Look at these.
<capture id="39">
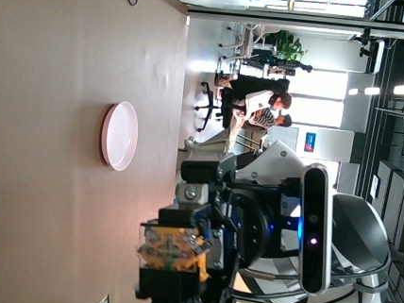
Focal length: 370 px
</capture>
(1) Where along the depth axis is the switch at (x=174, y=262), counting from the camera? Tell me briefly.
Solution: Estimated at 9.2 inches.
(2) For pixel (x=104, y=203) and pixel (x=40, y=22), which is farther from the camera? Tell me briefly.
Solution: Pixel (x=104, y=203) is further.
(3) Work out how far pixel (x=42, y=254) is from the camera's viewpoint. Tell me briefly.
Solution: Around 29.5 inches.
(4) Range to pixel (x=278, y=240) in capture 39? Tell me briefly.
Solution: It's roughly 12.8 inches from the lens.
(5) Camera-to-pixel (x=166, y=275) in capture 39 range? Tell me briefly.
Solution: 9.2 inches or so.
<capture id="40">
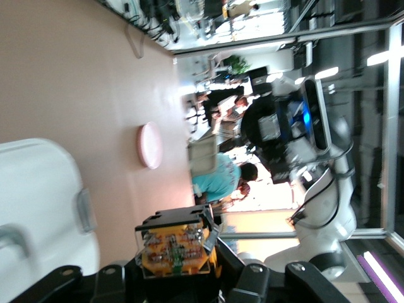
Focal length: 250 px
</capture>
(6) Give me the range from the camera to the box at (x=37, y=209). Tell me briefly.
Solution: That's 10.7 inches.
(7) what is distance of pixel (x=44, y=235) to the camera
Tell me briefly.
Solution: Its depth is about 10.9 inches.
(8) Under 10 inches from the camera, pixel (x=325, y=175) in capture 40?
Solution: no
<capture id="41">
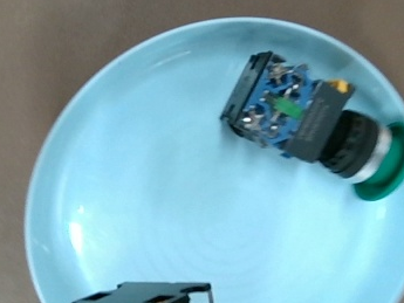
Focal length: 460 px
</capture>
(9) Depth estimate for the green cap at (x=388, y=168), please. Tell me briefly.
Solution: About 7.8 inches.
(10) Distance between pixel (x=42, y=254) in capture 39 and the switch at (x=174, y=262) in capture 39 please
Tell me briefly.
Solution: I'd say 24.1 inches.
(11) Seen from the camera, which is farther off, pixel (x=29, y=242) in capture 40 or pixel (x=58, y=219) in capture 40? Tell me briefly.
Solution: Pixel (x=58, y=219) in capture 40 is the farther one.
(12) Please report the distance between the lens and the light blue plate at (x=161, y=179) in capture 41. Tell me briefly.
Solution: Approximately 8.2 inches.
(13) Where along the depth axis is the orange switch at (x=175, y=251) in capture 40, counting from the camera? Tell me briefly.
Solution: Somewhere near 4.0 inches.
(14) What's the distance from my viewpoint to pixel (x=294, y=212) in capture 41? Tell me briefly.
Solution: It's 8.9 inches away.
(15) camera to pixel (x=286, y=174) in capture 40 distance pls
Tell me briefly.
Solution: I'd say 11.2 inches.
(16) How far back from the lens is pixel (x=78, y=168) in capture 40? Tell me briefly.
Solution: Roughly 22.4 inches from the viewpoint.
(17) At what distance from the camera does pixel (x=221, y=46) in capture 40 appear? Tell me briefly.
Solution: Depth: 53.1 inches.
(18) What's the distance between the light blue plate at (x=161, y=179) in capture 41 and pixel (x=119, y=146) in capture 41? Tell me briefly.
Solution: Approximately 1.0 inches.
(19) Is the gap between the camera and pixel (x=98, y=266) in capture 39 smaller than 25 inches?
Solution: no
